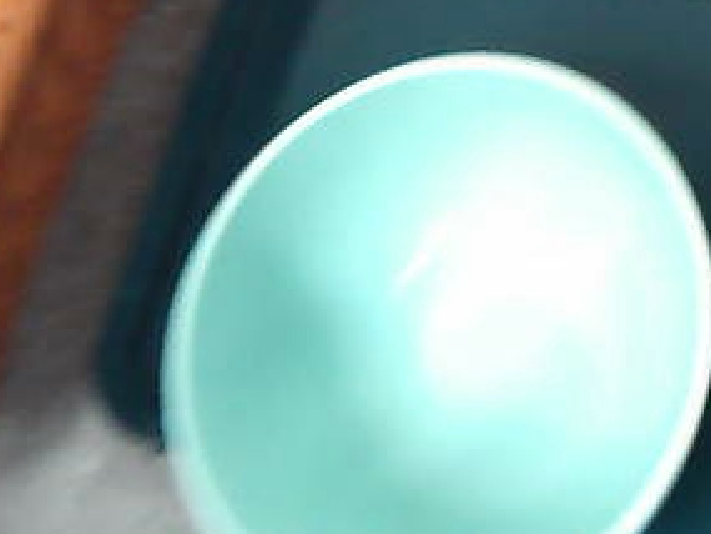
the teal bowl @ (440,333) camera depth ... 28.3 cm
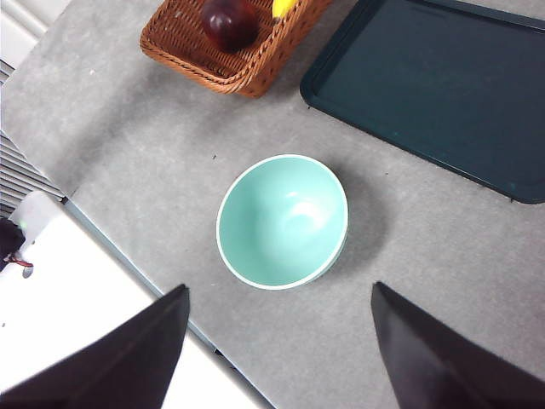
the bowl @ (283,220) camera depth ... 37.9 cm
